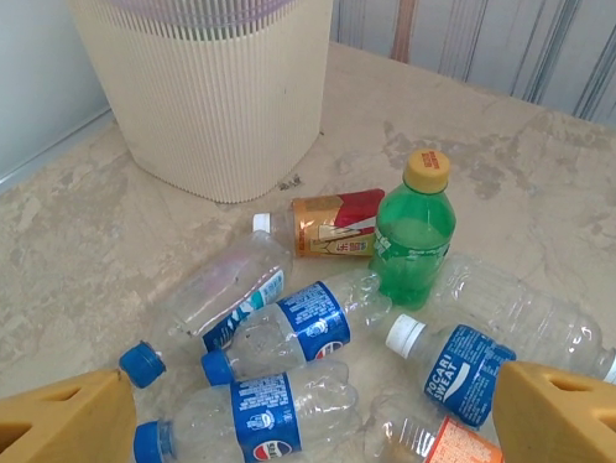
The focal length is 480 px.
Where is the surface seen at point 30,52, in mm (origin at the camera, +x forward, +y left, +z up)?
(597, 354, 228)

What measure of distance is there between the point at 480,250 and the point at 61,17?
59.3 cm

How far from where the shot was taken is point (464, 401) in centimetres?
34.3

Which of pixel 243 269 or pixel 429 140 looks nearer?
pixel 243 269

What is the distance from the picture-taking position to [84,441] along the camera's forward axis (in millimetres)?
77

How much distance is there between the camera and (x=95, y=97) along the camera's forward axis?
2.328 ft

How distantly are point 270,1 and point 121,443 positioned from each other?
35.1 cm

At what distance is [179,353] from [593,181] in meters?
0.493

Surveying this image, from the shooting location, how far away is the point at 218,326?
38.2 centimetres

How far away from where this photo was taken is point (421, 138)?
24.05 inches

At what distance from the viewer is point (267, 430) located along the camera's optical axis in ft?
1.068

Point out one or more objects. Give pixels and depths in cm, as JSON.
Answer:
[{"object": "green bottle", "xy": [412, 240], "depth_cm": 36.9}]

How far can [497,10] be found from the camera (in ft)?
2.213

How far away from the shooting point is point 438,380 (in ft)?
1.154

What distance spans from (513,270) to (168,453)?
34.8 cm

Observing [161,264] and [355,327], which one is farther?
[161,264]

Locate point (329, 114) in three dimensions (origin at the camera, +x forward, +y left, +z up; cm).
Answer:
(64.3, -2.9, 15.7)
